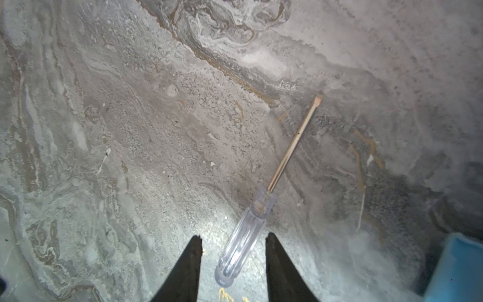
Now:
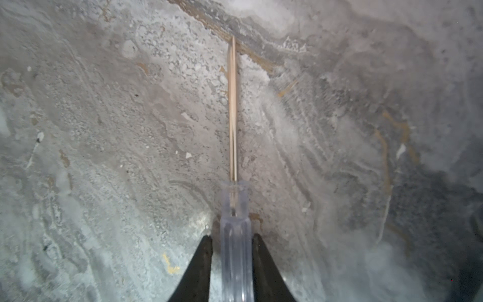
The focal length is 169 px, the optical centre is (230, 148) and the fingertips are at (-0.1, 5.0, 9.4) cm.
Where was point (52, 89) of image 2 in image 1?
[118, 118]
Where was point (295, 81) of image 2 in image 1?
[289, 110]
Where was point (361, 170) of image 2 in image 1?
[340, 174]
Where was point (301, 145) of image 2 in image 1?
[294, 156]
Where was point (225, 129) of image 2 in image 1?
[238, 144]
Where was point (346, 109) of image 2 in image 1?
[327, 129]
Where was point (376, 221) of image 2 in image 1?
[355, 214]
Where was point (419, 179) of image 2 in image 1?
[385, 181]
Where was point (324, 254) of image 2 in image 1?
[315, 239]
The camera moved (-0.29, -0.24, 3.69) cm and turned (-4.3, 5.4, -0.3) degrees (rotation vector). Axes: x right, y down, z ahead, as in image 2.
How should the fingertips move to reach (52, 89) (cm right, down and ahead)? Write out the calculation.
In image 1: (118, 118)
Lens distortion: small
Corrected for the turn = (118, 118) rotated by (4.3, -5.4, 0.3) degrees = (91, 101)
Shift in x = 91 − 52 = 39 px
Pixels from centre = 91 − 230 = -139 px
Depth = (focal length × move right − pixels from centre × move ahead) / shift = (169 × (-0.29) − (-139) × 3.69) / 39 = (-49.01 − (-512.91)) / 39 = 463.9 / 39 = 11.9 cm
Right of the camera ≈ -12.6 cm
Down from the camera ≈ -3.9 cm
From the fingertips = (right, down, depth) − fingertips = (-12.6, -3.9, 11.9) − (-0.1, 5.0, 9.4) = (-12.5, -8.9, 2.5) cm
Would closing now pinch that exact spot? no
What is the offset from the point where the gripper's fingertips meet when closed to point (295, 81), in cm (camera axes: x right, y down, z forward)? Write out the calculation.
In image 1: (289, 110)
Lens distortion: small
Corrected for the turn = (289, 110) rotated by (4.3, -5.4, 0.3) degrees = (273, 98)
Shift in x = 273 − 295 = -22 px
Pixels from centre = 273 − 230 = 43 px
Depth = (focal length × move right − pixels from centre × move ahead) / shift = (169 × (-0.29) − 43 × 3.69) / (-22) = (-49.01 − 158.67) / (-22) = -207.68 / (-22) = 9.4 cm
Right of the camera ≈ 3.7 cm
Down from the camera ≈ -3.5 cm
From the fingertips = (right, down, depth) − fingertips = (3.7, -3.5, 9.4) − (-0.1, 5.0, 9.4) = (3.8, -8.5, 0.0) cm
Would closing now pinch that exact spot? no
